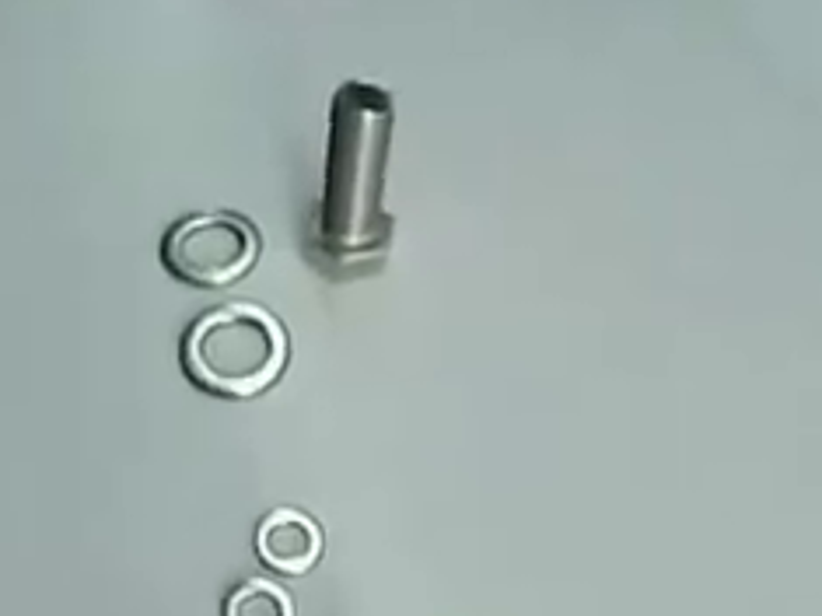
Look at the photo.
The physical width of the small washer at (x=232, y=383) comes out to 34 mm.
The range from the camera to the small washer at (x=232, y=383) is 228 mm.
